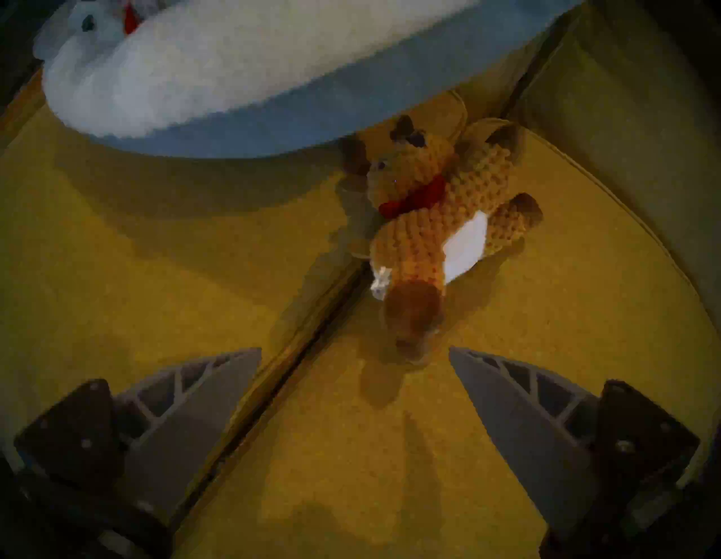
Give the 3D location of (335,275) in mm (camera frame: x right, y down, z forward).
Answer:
(-17, -1, 230)

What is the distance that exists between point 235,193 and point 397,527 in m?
0.272

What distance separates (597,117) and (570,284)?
21.9 cm

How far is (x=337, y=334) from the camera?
0.219m

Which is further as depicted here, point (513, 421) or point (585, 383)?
point (585, 383)

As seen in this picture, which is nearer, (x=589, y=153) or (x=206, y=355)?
(x=206, y=355)

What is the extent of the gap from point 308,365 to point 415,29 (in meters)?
0.216

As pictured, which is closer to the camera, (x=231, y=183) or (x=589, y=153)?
(x=231, y=183)

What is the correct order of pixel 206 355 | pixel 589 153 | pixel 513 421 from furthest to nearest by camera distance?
1. pixel 589 153
2. pixel 206 355
3. pixel 513 421

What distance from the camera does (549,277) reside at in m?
0.217

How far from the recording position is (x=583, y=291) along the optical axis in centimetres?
21.8

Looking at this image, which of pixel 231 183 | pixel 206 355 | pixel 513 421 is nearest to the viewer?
pixel 513 421

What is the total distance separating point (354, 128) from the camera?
139mm

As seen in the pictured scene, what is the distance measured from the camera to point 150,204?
0.203 meters

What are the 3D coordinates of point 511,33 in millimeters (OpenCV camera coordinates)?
(68, -106, 95)

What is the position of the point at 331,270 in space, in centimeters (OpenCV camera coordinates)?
(-2.0, -0.5, 22.7)

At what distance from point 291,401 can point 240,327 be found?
68mm

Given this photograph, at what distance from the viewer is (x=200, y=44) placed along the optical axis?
91mm

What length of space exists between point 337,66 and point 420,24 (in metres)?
0.035

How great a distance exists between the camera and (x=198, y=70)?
0.096 meters

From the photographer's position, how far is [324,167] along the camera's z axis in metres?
0.230

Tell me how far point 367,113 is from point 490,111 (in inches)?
11.61

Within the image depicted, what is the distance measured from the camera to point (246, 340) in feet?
0.652
